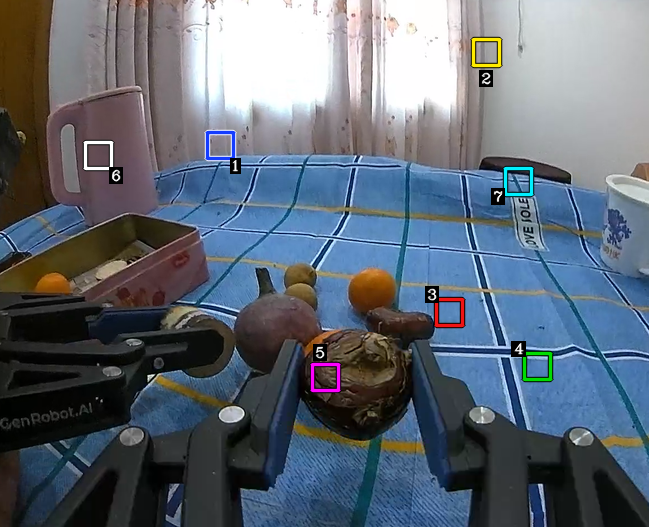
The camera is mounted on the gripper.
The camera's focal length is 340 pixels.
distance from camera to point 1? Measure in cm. 114.9 cm.
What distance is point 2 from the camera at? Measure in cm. 198.0 cm.
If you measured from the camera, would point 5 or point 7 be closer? Point 5.
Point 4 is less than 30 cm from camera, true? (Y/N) Y.
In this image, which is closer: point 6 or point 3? Point 3.
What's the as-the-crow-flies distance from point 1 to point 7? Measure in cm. 103.4 cm.
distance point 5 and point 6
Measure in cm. 52.1 cm.
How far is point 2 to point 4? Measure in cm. 265.8 cm.
